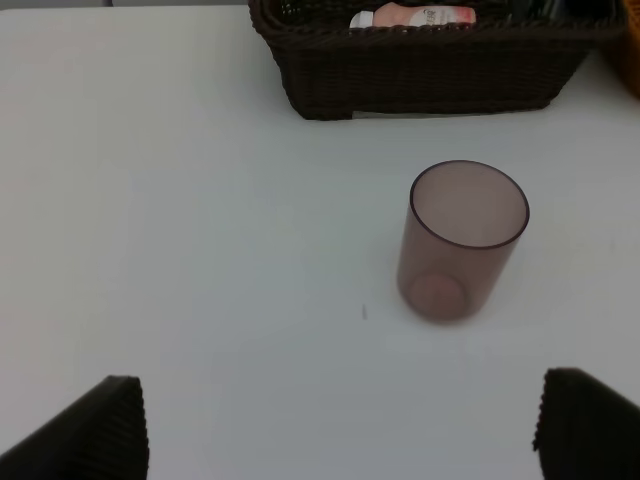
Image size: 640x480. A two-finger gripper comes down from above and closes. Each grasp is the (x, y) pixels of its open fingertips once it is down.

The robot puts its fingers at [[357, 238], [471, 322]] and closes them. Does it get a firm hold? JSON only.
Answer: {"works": false, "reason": "slips"}

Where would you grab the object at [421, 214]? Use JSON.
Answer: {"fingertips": [[387, 209], [532, 257]]}

